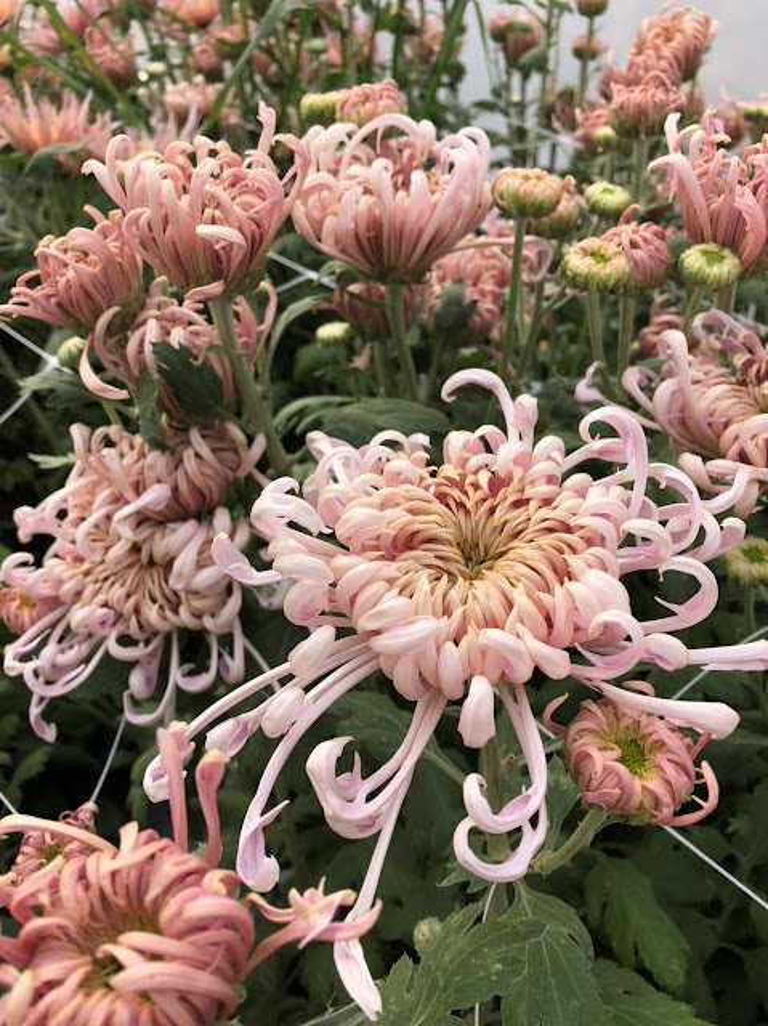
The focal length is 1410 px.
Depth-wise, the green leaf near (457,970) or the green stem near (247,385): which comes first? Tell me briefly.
The green leaf, I think.

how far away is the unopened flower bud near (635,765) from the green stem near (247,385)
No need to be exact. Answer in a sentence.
The distance is about 24 cm.

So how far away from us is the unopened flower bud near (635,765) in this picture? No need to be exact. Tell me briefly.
44 cm.

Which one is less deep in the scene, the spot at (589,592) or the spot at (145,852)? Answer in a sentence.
The spot at (145,852) is closer.

